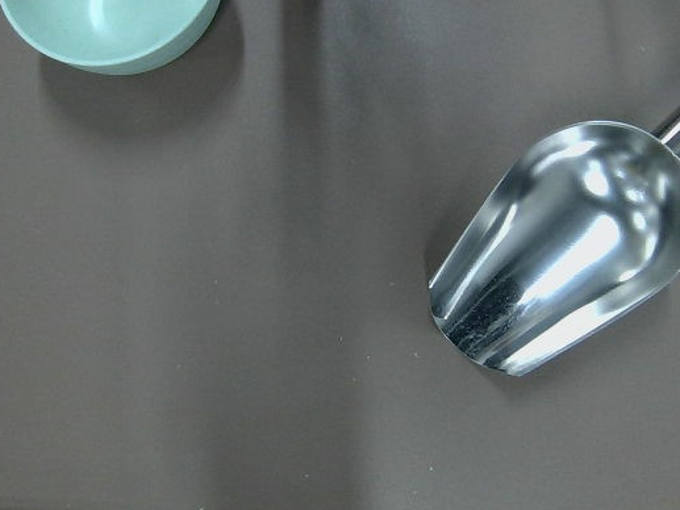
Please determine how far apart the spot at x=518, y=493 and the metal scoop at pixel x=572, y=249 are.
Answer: roughly 13.8 centimetres
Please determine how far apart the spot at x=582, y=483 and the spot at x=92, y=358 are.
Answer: roughly 29.1 centimetres
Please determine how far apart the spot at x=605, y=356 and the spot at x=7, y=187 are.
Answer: roughly 37.8 centimetres
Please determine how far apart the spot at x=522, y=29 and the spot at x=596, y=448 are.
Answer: roughly 24.8 centimetres
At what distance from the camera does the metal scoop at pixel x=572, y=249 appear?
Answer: roughly 33.1 centimetres
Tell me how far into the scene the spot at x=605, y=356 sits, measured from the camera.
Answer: roughly 34.6 centimetres
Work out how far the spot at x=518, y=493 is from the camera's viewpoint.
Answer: roughly 34.2 centimetres
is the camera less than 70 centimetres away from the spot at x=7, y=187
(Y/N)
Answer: Y
